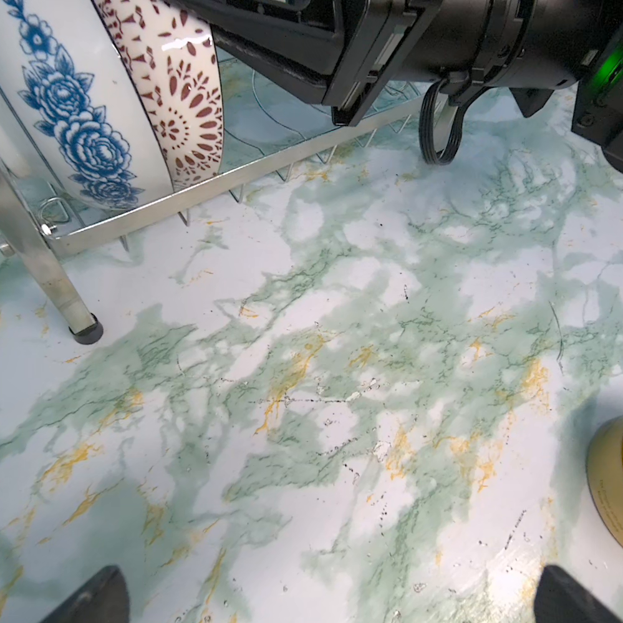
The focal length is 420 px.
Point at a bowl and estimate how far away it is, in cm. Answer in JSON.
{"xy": [60, 75], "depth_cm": 15.3}
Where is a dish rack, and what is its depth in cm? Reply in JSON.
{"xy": [31, 231], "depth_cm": 17.3}
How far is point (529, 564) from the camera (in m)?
0.26
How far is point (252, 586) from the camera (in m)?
0.22
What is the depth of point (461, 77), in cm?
18.8
